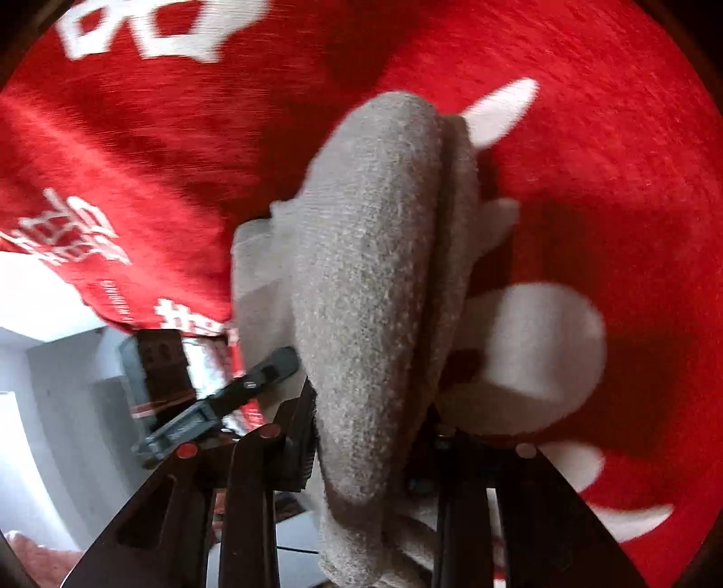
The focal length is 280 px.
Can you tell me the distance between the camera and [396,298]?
78 mm

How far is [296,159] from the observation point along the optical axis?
0.698 feet

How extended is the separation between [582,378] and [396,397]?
8.6 cm

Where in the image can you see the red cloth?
(610, 181)

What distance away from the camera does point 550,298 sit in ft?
0.328

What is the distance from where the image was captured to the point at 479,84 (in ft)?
0.364

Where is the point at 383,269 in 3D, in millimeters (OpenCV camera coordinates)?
(8, -10, 78)

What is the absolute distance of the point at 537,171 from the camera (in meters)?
0.098

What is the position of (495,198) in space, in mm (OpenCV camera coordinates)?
(68, -52, 117)

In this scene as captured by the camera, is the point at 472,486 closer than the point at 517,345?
Yes

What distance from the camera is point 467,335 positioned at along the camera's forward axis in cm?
12.5

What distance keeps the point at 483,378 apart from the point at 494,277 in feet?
0.157

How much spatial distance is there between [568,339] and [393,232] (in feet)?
0.293

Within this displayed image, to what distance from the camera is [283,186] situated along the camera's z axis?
0.238m

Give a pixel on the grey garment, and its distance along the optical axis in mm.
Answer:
(375,294), 79 mm

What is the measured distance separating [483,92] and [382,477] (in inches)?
7.48

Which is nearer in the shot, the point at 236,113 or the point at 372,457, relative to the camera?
the point at 372,457

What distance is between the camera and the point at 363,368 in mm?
79

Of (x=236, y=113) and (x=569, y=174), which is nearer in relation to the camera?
(x=569, y=174)
